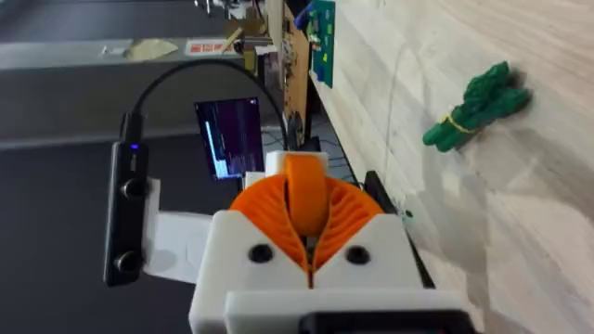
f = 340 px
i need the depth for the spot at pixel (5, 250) 234.8 cm
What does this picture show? A sideways view from a white gripper with orange ribbed fingers shows a green banded bundle on a pale wooden surface, with a black camera-like device, a lit screen and other clutter in view.
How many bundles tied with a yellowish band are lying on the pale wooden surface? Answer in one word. One
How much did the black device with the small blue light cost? The photo can't show what that device cost, so I can't tell.
